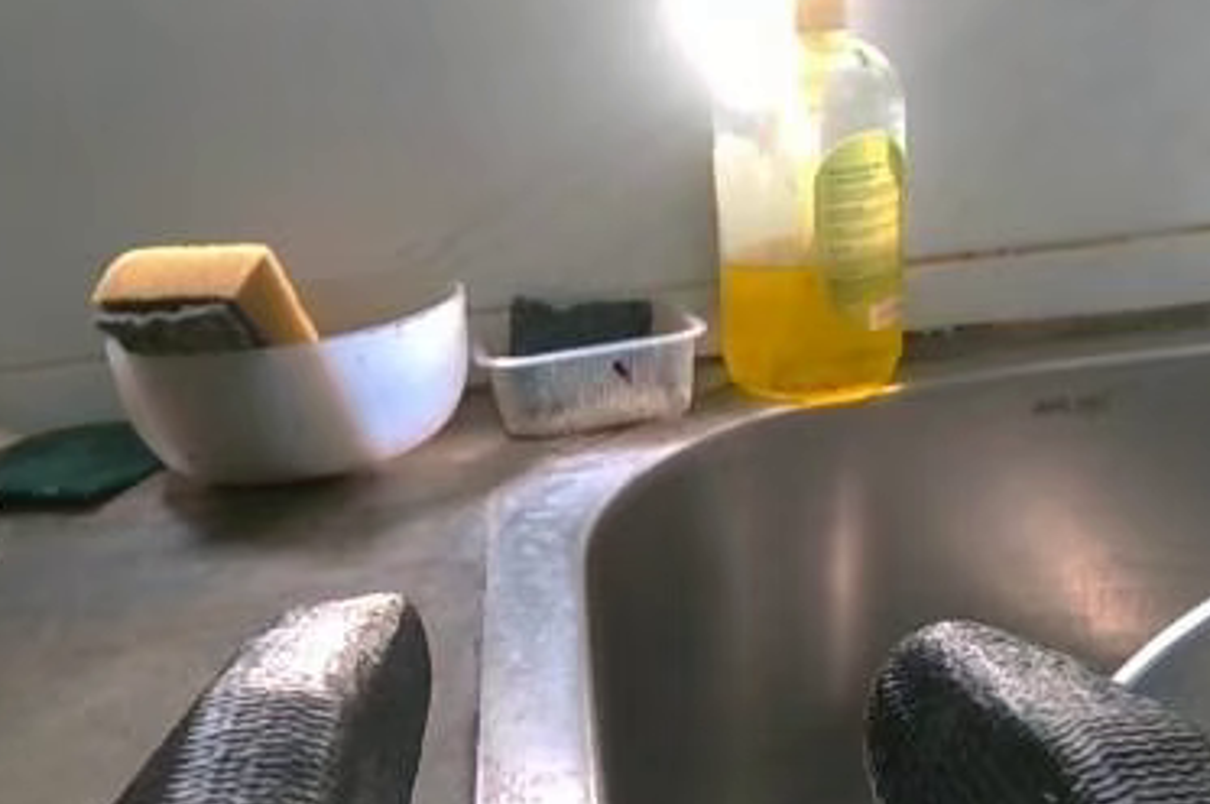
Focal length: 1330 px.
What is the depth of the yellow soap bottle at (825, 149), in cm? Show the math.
Real size ≈ 7.1 cm
Edge pixels: (715, 149), (903, 149)
Apparent size = 903 − 715 = 188 px
Depth = focal length × real size / apparent size = 1330 × 7.1 / 188 = 50.2 cm
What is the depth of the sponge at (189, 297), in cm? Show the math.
Real size ≈ 7.2 cm
Edge pixels: (95, 304), (293, 290)
Apparent size = √((293 − 95)² + (304 − 290)²) = 198 px
Depth = focal length × real size / apparent size = 1330 × 7.2 / 198 = 48.4 cm
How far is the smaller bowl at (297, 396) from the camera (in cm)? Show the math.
Real size ≈ 12.4 cm
Edge pixels: (136, 421), (466, 372)
Apparent size = √((466 − 136)² + (421 − 372)²) = 334 px
Depth = focal length × real size / apparent size = 1330 × 12.4 / 334 = 49.4 cm
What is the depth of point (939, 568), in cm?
53.6
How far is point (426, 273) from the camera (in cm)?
57.7
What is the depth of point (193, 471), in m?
0.494
